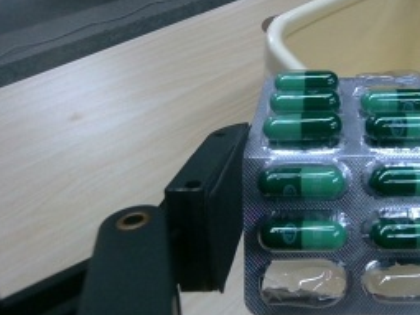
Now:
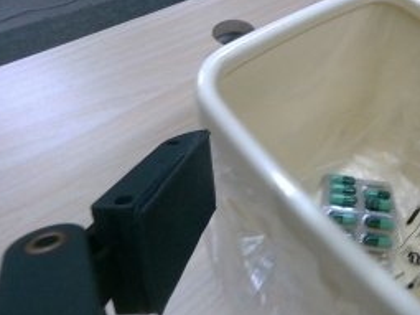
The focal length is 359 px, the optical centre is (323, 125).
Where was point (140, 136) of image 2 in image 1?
[203, 110]
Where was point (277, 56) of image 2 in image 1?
[326, 26]
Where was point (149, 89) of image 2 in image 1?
[208, 73]
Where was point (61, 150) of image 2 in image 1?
[139, 120]
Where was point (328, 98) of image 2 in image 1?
[367, 70]
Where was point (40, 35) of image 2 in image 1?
[100, 45]
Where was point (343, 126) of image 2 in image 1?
hidden
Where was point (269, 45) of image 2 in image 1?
[320, 14]
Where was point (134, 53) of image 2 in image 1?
[195, 44]
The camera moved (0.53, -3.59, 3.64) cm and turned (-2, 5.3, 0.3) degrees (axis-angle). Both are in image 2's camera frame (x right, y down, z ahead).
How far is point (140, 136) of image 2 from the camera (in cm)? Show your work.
In image 1: (203, 110)
Lens distortion: small
Corrected for the turn = (203, 110) rotated by (2, -5.3, -0.3) degrees = (164, 97)
Shift in y = 97 − 136 = -39 px
Pixels from centre = 97 − 125 = -28 px
Depth = (focal length × move down − pixels from centre × move ahead) / shift = (359 × (-3.59) − (-28) × 3.64) / (-39) = (-1288.81 − (-101.92)) / (-39) = -1186.89 / (-39) = 30.4 cm
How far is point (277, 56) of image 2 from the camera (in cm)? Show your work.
In image 1: (326, 26)
Lens distortion: small
Corrected for the turn = (326, 26) rotated by (2, -5.3, -0.3) degrees = (292, 12)
Shift in y = 12 − 56 = -44 px
Pixels from centre = 12 − 125 = -113 px
Depth = (focal length × move down − pixels from centre × move ahead) / shift = (359 × (-3.59) − (-113) × 3.64) / (-44) = (-1288.81 − (-411.32)) / (-44) = -877.49 / (-44) = 19.9 cm
